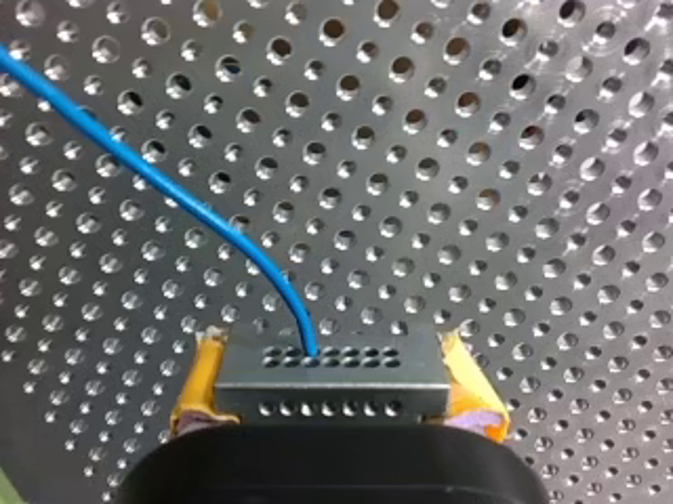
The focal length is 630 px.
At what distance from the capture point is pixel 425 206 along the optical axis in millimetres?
259

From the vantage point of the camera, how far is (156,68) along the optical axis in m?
0.234

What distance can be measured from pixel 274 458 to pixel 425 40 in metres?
0.185

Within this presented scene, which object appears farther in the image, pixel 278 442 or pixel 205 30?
pixel 205 30

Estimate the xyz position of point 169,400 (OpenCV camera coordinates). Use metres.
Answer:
(-0.083, 0.073, 0.309)

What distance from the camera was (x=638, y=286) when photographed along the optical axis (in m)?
0.277

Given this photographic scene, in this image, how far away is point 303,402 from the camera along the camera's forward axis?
0.357 ft

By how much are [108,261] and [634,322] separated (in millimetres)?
234

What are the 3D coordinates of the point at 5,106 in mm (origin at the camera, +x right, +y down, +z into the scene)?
(-126, -56, 241)

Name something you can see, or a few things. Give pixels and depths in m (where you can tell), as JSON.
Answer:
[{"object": "grey connector", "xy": [333, 397], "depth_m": 0.108}, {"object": "blue cable", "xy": [135, 160]}]

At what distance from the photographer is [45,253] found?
271 mm

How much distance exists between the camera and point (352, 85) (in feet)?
0.797

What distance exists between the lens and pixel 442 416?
0.361 ft

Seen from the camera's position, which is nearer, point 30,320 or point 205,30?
point 205,30

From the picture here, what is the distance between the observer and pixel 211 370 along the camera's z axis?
118mm

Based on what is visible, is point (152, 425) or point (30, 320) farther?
point (152, 425)

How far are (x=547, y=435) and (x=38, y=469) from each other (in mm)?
266

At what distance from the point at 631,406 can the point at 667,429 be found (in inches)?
0.99
